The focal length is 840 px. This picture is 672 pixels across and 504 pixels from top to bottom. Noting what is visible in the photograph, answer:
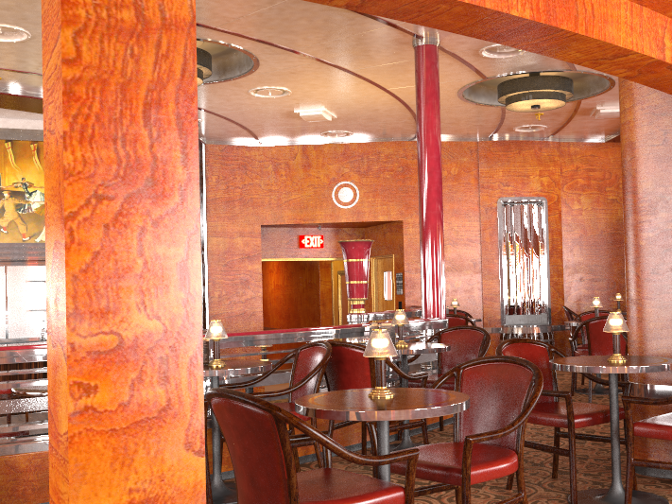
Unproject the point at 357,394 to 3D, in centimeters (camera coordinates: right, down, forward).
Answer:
(8, 54, 318)

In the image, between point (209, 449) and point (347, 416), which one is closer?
point (347, 416)

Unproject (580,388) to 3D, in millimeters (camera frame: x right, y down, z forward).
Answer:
(2611, 1452, 8820)

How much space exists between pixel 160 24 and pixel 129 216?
1.65 feet

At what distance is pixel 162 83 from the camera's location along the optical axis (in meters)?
2.17

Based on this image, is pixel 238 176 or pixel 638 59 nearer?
pixel 638 59

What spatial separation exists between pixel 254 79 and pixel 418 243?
4.12 meters

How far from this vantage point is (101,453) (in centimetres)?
205

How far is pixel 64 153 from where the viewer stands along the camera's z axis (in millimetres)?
2044

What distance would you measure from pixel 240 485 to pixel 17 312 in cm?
912

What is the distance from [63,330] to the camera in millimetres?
2051

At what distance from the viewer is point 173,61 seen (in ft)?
7.18

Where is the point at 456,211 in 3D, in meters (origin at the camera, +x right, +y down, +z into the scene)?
(1.70, -0.57, 11.70)

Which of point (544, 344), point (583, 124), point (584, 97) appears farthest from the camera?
point (583, 124)

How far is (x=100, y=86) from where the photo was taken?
2095 mm

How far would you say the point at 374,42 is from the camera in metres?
7.12

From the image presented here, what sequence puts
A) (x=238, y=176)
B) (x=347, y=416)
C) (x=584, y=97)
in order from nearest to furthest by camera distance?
(x=347, y=416), (x=584, y=97), (x=238, y=176)

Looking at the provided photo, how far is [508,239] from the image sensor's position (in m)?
11.9

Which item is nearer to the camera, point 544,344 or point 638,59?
point 638,59

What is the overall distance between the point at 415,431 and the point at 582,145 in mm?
7039

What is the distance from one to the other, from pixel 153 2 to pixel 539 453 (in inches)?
168

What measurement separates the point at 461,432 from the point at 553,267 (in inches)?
339

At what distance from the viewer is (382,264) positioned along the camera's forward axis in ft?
40.8
